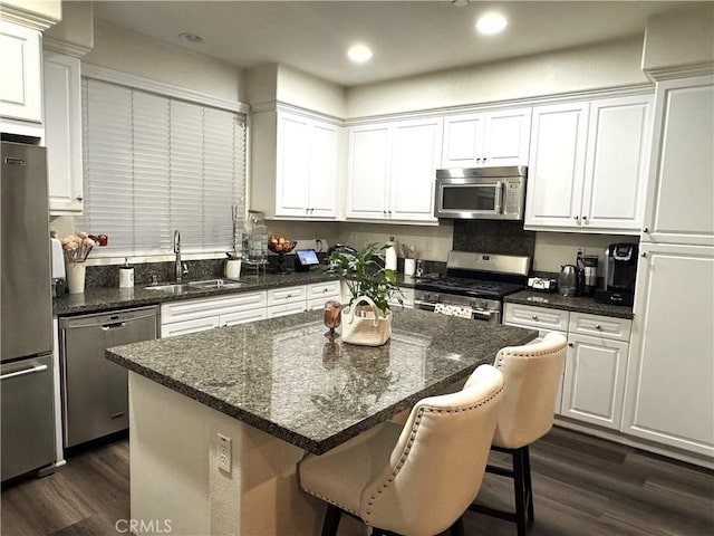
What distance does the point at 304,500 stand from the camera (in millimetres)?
1702

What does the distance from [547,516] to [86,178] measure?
351cm

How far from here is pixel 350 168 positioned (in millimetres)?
4773

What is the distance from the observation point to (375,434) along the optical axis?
1776mm

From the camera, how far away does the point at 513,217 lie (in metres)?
3.74

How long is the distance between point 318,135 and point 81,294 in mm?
2443

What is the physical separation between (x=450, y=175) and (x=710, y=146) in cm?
179

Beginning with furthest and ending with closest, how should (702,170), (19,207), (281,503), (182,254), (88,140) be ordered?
1. (182,254)
2. (88,140)
3. (702,170)
4. (19,207)
5. (281,503)

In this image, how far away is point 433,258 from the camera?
15.3ft

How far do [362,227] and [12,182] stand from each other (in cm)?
330

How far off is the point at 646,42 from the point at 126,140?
3.53 meters

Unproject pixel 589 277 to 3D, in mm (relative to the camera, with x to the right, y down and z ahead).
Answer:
(1773, 72, 3672)

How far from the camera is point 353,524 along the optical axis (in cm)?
196

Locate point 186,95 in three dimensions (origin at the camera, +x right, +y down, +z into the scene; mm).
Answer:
(-1355, -1373, 3836)

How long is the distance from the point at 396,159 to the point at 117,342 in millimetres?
2776

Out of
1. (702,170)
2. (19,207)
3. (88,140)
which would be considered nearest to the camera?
(19,207)

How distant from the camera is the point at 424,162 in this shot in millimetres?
4270

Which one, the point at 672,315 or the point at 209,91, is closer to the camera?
the point at 672,315

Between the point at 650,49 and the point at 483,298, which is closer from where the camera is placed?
the point at 650,49

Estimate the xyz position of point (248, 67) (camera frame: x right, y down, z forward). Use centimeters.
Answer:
(-95, -174, 419)

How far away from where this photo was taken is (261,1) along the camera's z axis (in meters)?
2.85

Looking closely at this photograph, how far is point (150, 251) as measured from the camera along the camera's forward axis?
375cm

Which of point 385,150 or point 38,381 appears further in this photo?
point 385,150
